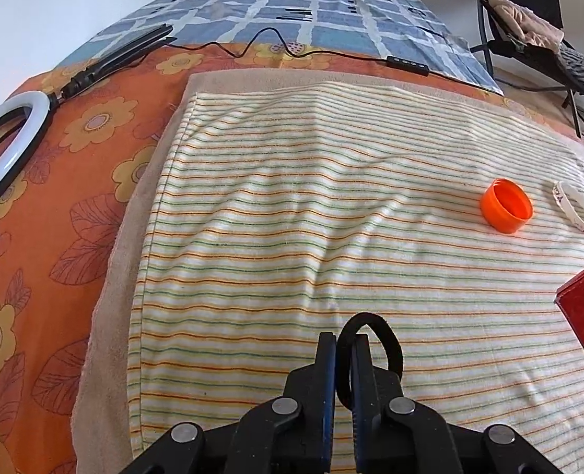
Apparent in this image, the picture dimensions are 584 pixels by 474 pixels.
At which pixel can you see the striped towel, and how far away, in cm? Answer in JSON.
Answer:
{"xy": [314, 225], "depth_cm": 21.6}

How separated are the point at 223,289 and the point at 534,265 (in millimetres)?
242

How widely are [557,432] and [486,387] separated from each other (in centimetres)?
7.6

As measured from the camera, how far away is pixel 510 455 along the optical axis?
0.147 ft

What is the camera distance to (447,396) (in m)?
0.154

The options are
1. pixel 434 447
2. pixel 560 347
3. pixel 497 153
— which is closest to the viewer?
pixel 434 447

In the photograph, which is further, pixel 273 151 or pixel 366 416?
pixel 273 151

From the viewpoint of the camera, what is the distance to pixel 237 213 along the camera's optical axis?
221mm

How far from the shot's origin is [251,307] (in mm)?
183

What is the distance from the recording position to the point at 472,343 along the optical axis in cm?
17.3

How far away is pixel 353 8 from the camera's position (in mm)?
731

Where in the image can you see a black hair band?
(382, 339)

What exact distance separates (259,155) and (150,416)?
0.203 m

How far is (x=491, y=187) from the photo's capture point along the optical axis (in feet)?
0.743

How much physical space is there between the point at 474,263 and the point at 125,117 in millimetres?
380

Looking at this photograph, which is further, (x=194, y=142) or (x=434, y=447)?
(x=194, y=142)

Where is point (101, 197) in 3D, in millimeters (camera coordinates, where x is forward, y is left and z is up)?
(248, 170, 37)

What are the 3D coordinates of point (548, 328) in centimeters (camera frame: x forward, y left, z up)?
(17.9, -19.1, -6.7)

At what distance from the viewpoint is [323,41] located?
20.35 inches
